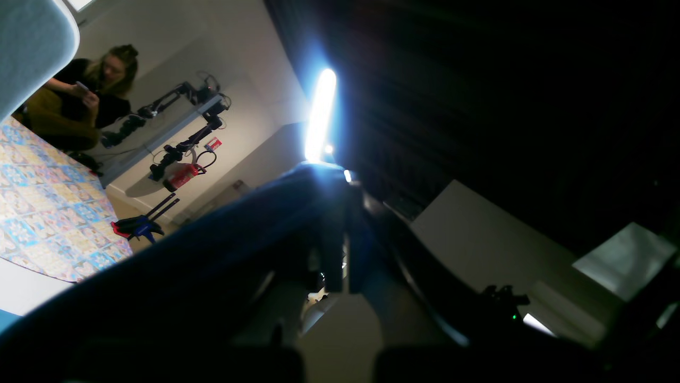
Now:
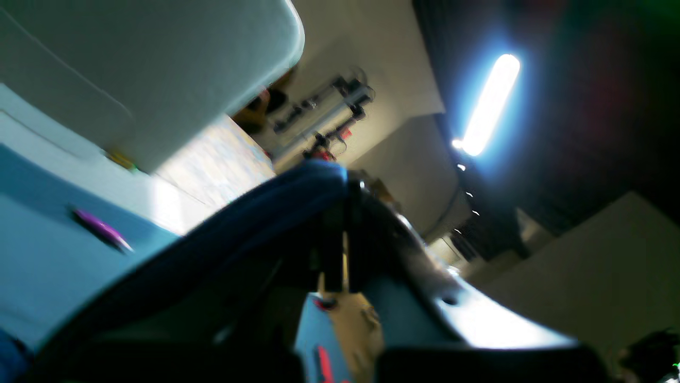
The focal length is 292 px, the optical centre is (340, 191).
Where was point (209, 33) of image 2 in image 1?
out of view
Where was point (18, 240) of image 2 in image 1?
out of view
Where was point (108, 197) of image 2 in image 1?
out of view
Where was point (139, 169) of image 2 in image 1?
out of view
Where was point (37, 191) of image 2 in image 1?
out of view
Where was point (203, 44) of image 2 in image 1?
out of view
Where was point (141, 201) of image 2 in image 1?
out of view
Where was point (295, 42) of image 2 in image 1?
[65, 40]
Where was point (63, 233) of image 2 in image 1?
out of view
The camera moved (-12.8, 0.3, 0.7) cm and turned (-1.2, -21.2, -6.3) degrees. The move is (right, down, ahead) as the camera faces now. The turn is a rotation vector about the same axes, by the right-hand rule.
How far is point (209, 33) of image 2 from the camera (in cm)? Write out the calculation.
Match in image 1: out of view, so can't triangulate
Depth ~ 51.5 cm
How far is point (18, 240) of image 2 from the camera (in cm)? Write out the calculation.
Match in image 1: out of view, so can't triangulate
Depth ~ 33.8 cm
